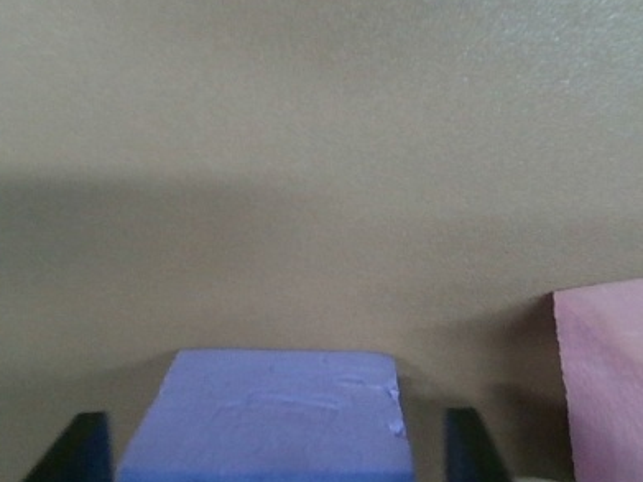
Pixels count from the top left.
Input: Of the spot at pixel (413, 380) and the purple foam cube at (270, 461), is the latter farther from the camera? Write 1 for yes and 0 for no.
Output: 0
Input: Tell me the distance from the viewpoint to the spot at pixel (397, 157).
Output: 17.2 cm.
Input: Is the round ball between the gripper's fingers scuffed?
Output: It's a flat-sided block, not a ball.
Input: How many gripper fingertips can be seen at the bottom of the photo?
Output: Two dark gripper fingertips can be seen.
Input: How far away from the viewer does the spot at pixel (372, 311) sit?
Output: 18.1 cm.
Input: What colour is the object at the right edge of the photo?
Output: It is pink, with a slight purple tint.
